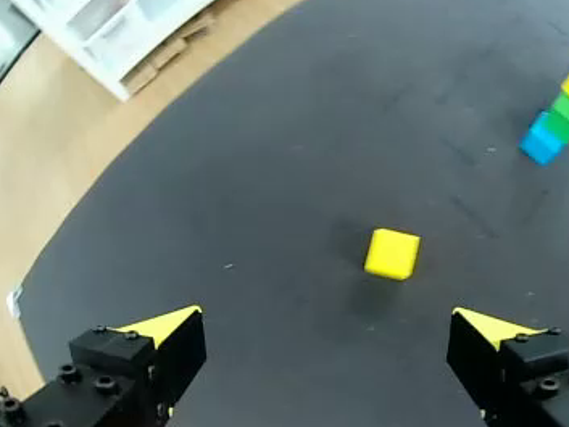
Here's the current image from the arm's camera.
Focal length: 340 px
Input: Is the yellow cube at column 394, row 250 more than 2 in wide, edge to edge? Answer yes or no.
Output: no
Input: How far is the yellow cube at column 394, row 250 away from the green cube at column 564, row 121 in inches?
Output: It's about 6.9 in.
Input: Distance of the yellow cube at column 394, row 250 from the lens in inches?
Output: Roughly 9.3 in from the viewpoint.
